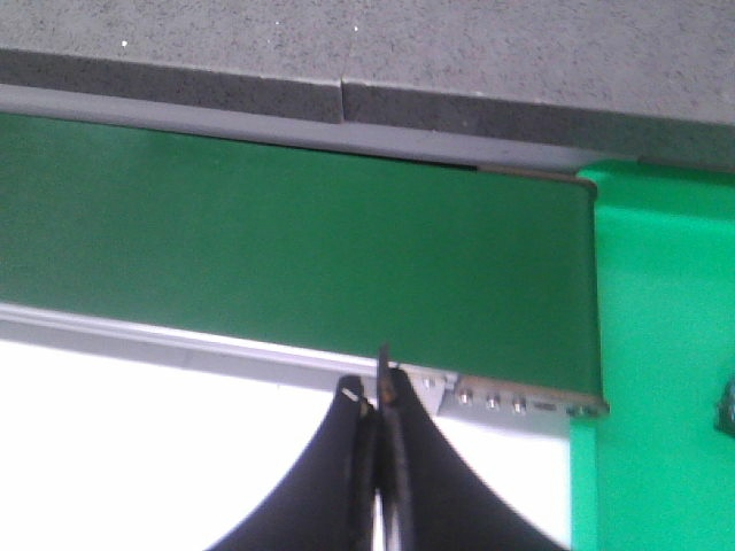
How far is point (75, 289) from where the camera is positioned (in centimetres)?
33.9

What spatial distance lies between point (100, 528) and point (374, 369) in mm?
187

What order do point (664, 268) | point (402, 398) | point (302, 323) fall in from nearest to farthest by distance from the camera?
1. point (402, 398)
2. point (302, 323)
3. point (664, 268)

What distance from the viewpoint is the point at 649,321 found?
15.85 inches

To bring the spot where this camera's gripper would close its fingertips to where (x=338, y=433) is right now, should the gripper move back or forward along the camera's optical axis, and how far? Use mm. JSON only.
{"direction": "back", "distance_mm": 29}

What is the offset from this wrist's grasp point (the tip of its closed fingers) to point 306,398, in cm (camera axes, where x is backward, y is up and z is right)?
(-25.8, -5.9, -4.1)

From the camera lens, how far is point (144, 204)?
371mm

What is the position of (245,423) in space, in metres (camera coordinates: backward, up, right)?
(-0.366, -0.104, -0.077)

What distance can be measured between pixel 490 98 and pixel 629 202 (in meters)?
0.148

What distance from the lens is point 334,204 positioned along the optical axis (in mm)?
370

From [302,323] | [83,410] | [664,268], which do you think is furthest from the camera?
[664,268]

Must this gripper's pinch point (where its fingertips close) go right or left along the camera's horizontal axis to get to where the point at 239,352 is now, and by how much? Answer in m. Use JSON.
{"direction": "left", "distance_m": 0.076}

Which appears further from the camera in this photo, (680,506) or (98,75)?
(98,75)

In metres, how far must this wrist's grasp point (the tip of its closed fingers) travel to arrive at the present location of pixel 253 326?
0.219

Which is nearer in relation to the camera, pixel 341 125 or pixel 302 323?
pixel 302 323

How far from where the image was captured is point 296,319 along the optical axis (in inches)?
12.91

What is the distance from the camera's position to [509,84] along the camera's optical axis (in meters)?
0.396

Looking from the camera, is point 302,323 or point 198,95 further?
point 198,95

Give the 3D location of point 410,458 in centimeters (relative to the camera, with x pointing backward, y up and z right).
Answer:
(-8.0, -2.8, 0.7)

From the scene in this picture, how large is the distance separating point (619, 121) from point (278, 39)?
0.823ft

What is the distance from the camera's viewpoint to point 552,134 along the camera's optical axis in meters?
0.407

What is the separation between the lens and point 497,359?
1.030 feet

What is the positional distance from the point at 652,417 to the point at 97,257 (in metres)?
0.364

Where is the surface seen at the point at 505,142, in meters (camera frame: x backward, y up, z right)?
(-0.422, 0.089, 0.105)

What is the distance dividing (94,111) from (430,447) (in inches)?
18.34

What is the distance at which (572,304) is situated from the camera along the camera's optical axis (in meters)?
0.332

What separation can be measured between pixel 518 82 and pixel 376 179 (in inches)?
4.86
